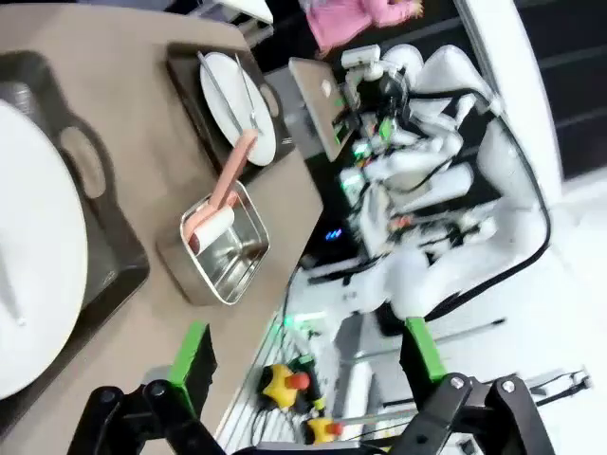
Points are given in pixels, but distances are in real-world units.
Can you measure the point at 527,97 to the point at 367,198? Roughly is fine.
~2.5 metres
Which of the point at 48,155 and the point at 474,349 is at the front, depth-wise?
the point at 48,155
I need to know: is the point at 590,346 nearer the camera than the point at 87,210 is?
no
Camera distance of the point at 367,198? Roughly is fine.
~2.3 metres
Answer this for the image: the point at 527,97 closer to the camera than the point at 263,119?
no
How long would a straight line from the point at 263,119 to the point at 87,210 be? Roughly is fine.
~0.5 metres
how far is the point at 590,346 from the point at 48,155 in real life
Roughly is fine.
~3.1 metres
